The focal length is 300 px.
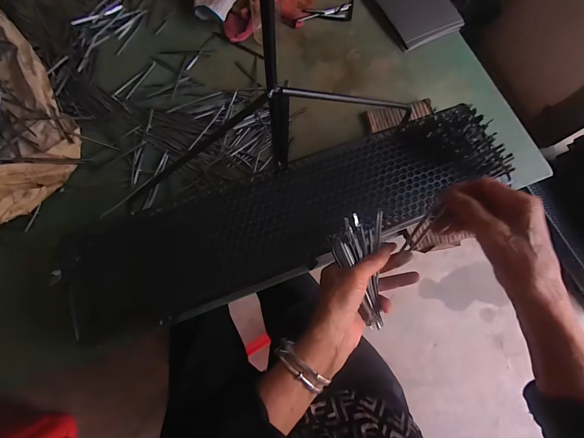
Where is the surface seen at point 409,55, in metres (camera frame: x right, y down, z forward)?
(0.234, -0.326, 0.593)

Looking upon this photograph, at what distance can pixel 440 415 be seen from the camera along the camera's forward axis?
3.090 feet

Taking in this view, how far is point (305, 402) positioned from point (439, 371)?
2.968 feet

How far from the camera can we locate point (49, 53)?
0.524m

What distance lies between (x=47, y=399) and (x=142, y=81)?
3.203ft

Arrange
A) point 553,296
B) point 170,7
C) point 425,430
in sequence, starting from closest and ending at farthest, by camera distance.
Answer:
point 553,296 < point 170,7 < point 425,430

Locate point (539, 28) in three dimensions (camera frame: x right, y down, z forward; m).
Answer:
(0.980, -0.756, 1.176)

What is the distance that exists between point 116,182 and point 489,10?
61.47 inches

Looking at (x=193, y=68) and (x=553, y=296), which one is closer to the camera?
(x=553, y=296)

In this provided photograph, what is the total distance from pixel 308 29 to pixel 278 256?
47.7 centimetres

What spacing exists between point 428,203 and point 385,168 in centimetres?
7.5

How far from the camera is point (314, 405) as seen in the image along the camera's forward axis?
0.392 metres

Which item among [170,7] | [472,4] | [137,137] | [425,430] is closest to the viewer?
[137,137]

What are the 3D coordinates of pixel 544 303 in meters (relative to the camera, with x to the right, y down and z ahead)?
(0.228, 0.076, 0.269)

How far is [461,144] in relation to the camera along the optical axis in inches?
15.91

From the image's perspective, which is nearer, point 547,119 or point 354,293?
point 354,293

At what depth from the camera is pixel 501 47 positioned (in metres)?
1.285

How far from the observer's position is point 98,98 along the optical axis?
526mm

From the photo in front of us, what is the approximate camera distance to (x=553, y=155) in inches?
49.56

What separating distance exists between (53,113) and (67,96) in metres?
0.043

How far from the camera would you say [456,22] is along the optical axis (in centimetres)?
61.9

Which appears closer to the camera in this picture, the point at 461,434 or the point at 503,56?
the point at 461,434

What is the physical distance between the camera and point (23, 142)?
477 mm
